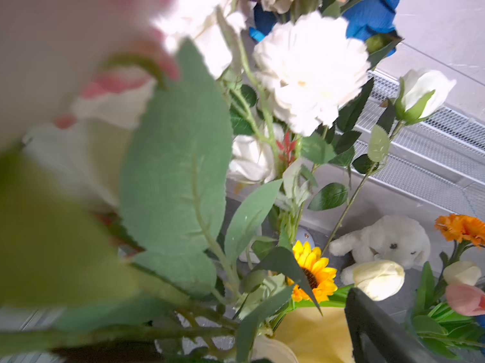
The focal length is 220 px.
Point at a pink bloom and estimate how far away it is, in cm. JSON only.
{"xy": [467, 299], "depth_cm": 26.7}
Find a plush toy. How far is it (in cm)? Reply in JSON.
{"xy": [395, 240], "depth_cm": 48.4}
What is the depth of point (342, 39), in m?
0.12
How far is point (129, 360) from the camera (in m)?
0.07
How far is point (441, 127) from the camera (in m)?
0.43
